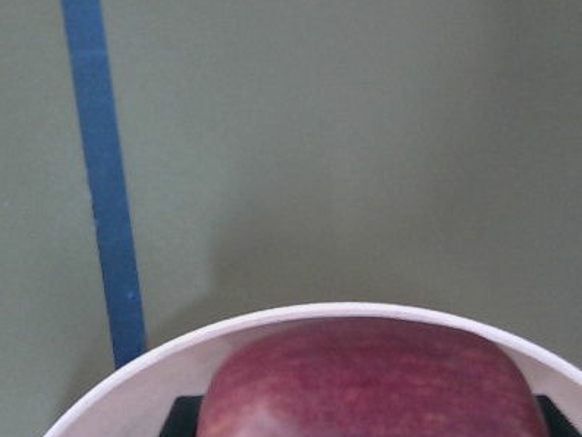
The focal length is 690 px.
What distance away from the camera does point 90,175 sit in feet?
0.608

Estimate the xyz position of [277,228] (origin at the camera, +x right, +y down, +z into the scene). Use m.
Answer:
(-0.004, 0.003, 0.186)

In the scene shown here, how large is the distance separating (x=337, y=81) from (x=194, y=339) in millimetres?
75

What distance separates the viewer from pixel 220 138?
0.182m

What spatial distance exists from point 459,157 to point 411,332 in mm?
64

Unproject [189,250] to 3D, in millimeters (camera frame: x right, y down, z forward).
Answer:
(-28, 9, 188)

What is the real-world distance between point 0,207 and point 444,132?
12.0 cm

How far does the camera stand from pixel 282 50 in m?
0.177

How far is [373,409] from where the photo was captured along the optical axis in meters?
0.117

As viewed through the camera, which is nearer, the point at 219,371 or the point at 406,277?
the point at 219,371

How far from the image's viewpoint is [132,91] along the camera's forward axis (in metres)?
0.181

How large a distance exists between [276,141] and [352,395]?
3.22 inches

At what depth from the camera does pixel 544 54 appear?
0.574ft

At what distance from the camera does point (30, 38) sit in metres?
0.180

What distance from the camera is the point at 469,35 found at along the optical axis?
0.175 meters

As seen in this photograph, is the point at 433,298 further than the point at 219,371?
Yes

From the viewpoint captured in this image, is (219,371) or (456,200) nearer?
(219,371)

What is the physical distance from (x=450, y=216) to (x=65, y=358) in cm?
11.5

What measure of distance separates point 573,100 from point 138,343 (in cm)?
13.4

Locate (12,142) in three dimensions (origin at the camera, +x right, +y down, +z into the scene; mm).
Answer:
(-73, -20, 185)

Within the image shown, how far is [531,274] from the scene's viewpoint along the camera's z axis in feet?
0.607
